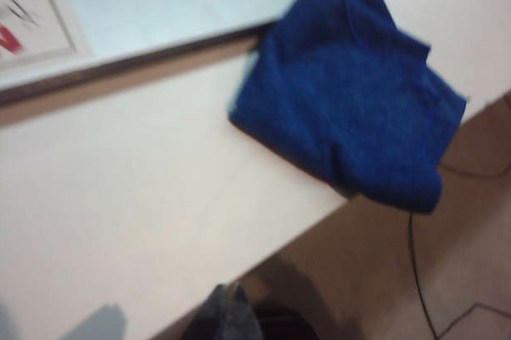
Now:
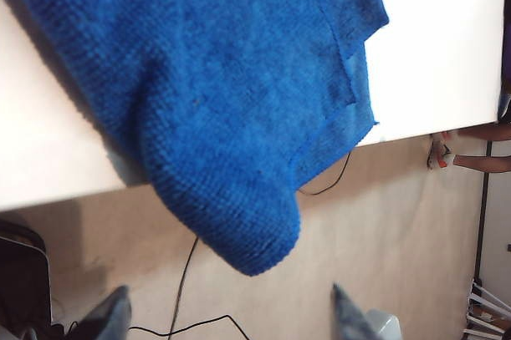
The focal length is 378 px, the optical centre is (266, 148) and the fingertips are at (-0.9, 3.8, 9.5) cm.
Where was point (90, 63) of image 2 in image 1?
[312, 158]
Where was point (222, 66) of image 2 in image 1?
[357, 128]
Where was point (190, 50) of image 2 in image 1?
[341, 131]
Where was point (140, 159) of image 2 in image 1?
[347, 183]
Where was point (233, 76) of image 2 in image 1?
[364, 129]
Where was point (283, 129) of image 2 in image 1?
[405, 137]
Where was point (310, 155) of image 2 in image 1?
[432, 140]
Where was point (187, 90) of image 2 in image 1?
[349, 147]
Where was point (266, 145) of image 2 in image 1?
[401, 150]
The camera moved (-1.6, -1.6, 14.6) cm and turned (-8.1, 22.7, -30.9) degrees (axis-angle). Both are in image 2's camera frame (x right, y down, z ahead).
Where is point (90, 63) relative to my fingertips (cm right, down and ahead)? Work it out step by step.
Same point in image 1: (312, 158)
Lens distortion: small
Corrected for the turn = (312, 158) rotated by (8.1, -22.7, 30.9) degrees = (169, 88)
Disparity in x = 169 − 90 = 79 px
Pixels from centre = 169 − 266 = -97 px
Depth = (focal length × move right − pixels from centre × move ahead) / disparity = (378 × (-1.6) − (-97) × 14.6) / 79 = (-604.8 − (-1416.2)) / 79 = 811.4 / 79 = 10.3 cm
Right of the camera = (x − centre x) × depth / focal length = (90 − 266) × 10.3 / 378 = -4.8 cm
Down from the camera = (y − centre y) × depth / focal length = (63 − 148) × 10.3 / 378 = -2.3 cm
From the fingertips = (right, down, depth) − fingertips = (-4.8, -2.3, 10.3) − (-0.9, 3.8, 9.5) = (-3.9, -6.1, 0.8) cm
Between the fingers? no
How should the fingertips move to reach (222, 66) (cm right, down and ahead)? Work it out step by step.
Same point in image 1: (357, 128)
Lens distortion: small, but the parallax is too slight for a reliable depth
Depth ≈ 13.5 cm
Right of the camera = (x − centre x) × depth / focal length = (222 − 266) × 13.5 / 378 = -1.6 cm
Down from the camera = (y − centre y) × depth / focal length = (66 − 148) × 13.5 / 378 = -2.9 cm
From the fingertips = (right, down, depth) − fingertips = (-1.6, -2.9, 13.5) − (-0.9, 3.8, 9.5) = (-0.7, -6.7, 4.0) cm
Between the fingers? no
